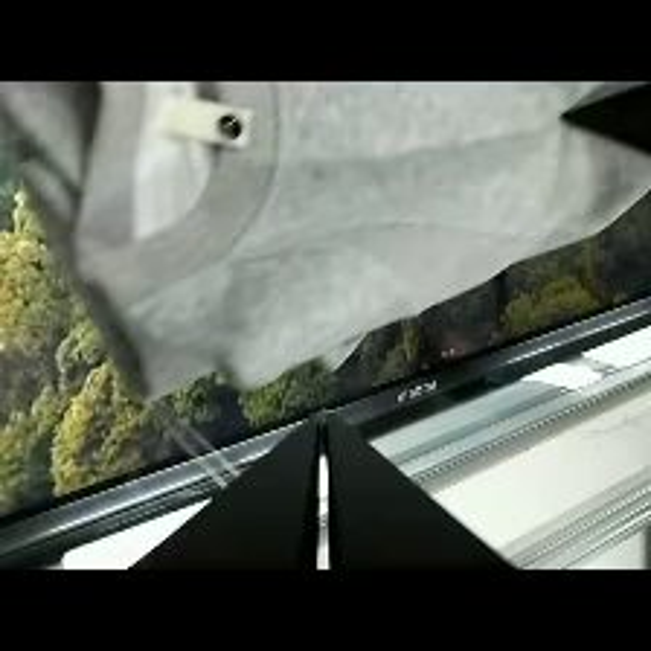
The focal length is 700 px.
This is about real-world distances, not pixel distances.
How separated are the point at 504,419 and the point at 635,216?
167 millimetres

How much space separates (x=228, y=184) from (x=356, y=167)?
0.203ft

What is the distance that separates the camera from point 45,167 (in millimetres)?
241

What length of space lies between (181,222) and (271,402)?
119mm

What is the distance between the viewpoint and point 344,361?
0.376 meters

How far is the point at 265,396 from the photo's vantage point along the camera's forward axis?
353 millimetres

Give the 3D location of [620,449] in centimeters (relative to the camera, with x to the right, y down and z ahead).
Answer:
(23.0, 8.2, 50.7)

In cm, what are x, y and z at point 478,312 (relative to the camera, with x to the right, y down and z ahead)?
(10.5, -1.5, 42.1)

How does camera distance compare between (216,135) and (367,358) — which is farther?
(367,358)

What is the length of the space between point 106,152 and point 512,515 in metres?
0.356

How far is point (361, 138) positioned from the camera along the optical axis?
29.8 centimetres

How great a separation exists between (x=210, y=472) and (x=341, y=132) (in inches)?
6.81

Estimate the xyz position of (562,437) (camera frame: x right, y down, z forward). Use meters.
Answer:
(0.175, 0.068, 0.473)

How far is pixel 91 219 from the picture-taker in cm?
25.4

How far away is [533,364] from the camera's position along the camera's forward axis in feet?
1.509

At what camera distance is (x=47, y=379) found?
0.938ft

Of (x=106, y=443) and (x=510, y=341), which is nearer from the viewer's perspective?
(x=106, y=443)

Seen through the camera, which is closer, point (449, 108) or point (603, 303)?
point (449, 108)

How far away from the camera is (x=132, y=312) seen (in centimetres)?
28.8

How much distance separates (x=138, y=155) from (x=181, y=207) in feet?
0.084

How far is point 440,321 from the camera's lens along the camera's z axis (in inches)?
16.03
